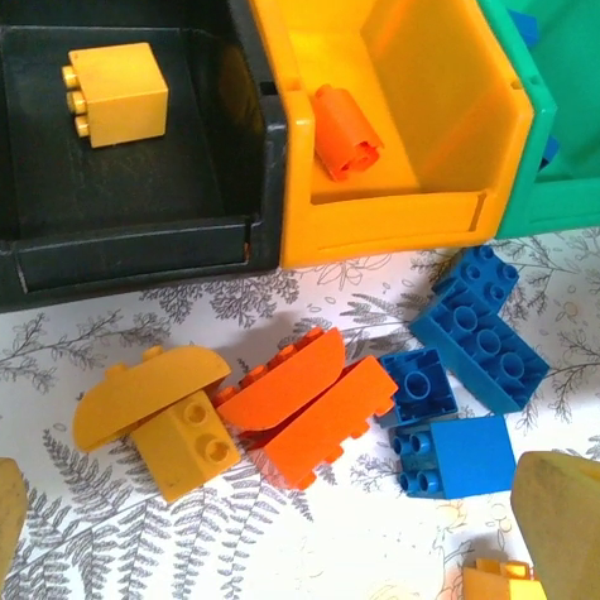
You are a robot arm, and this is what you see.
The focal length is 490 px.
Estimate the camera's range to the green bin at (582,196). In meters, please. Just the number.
0.266

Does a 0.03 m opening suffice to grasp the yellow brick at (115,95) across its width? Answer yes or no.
no

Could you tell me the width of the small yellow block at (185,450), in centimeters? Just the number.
3.6

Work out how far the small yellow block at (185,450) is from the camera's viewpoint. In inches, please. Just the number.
7.3

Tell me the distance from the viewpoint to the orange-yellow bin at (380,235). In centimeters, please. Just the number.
23.2

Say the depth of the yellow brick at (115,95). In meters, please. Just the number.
0.225

